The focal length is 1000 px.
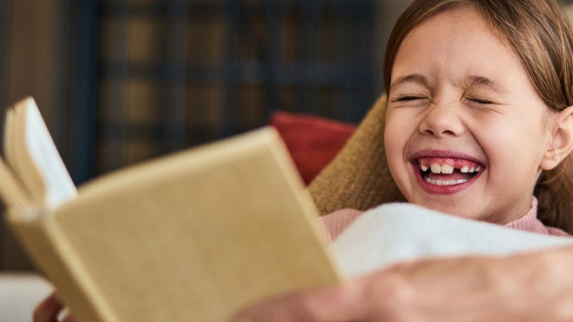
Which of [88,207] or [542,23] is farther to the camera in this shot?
[542,23]

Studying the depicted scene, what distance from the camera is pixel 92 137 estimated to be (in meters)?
4.38

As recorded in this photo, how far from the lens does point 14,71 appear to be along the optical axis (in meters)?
5.24

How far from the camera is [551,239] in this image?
808mm

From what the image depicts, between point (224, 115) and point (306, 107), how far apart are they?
1.80 ft

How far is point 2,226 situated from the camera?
200 inches

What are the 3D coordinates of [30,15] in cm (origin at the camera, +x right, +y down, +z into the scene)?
(-131, -75, 526)

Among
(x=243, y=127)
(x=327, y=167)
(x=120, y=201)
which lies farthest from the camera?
(x=243, y=127)

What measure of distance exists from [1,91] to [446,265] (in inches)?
154

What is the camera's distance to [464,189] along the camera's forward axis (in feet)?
3.67

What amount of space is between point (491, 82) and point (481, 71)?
2 centimetres

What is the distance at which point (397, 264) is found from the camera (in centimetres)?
69

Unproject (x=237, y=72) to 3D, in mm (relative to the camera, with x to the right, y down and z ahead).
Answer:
(-211, -383, 4343)

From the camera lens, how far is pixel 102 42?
16.8 ft

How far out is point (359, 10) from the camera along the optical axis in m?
4.38

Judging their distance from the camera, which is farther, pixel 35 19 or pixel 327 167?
pixel 35 19

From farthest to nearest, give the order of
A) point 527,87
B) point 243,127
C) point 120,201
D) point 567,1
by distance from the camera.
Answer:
1. point 243,127
2. point 567,1
3. point 527,87
4. point 120,201

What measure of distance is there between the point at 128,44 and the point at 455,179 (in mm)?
4235

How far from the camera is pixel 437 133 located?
3.59 feet

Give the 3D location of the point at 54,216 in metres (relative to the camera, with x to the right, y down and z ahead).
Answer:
(-0.15, 0.03, 0.65)

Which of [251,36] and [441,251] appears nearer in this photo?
[441,251]

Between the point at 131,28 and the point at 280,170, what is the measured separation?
15.4 ft

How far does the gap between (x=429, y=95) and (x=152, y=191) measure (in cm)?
59
